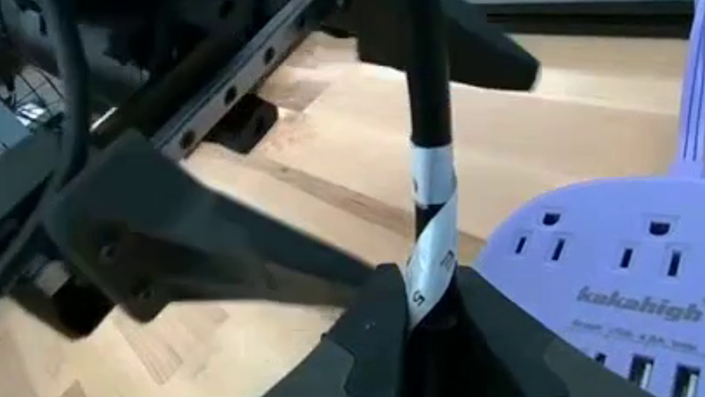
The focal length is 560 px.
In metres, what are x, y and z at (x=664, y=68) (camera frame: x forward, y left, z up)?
(0.253, -0.144, 0.060)

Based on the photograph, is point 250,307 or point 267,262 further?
point 250,307

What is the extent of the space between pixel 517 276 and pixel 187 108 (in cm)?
11.2

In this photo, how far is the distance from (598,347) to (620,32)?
0.658ft

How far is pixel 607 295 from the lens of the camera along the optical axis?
0.15 metres

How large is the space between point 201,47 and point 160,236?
0.06 metres

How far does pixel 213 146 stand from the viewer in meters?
0.41

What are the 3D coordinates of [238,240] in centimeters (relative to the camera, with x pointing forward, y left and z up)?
(13.8, 2.8, -1.0)

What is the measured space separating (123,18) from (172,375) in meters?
0.17

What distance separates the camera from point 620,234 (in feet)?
0.54

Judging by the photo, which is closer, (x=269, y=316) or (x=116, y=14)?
(x=116, y=14)

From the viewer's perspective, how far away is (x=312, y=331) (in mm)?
239

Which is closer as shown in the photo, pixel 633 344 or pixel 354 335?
pixel 354 335

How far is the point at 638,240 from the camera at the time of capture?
6.34 inches

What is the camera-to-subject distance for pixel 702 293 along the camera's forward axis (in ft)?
0.46

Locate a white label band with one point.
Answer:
(428, 257)

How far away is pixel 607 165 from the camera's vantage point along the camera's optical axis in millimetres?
228

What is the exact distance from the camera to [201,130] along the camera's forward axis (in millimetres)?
172
